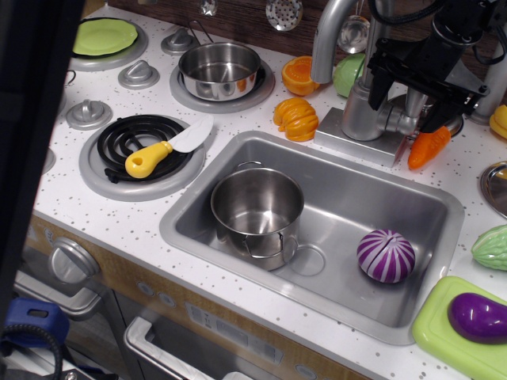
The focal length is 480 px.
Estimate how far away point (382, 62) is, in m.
0.428
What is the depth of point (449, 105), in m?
0.419
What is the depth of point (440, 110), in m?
0.436
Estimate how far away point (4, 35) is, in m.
0.123
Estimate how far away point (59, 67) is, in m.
0.138
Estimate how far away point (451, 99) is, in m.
0.421
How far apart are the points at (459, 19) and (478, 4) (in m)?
0.020
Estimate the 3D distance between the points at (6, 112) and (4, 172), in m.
0.020
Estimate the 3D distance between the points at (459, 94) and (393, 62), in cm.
6.3
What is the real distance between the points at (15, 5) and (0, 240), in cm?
7.5
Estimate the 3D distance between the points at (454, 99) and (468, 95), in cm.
1.2
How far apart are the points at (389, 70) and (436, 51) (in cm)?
4.6
